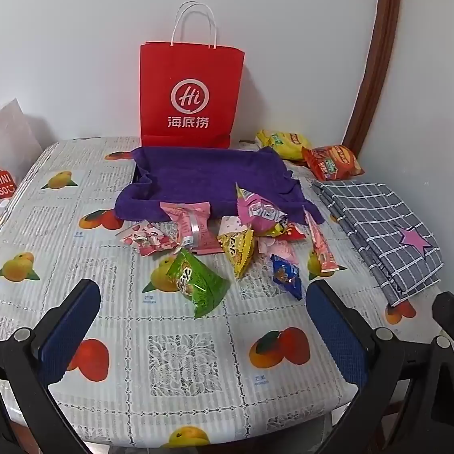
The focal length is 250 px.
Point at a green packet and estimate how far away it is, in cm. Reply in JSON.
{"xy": [200, 284], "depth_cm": 28.0}
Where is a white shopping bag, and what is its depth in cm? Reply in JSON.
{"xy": [3, 148], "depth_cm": 46.3}
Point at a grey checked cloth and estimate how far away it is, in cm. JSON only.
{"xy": [400, 251], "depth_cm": 36.5}
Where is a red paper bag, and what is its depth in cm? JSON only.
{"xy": [188, 81], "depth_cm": 48.6}
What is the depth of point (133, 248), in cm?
36.5
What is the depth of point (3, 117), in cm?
42.7
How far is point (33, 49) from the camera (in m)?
0.43
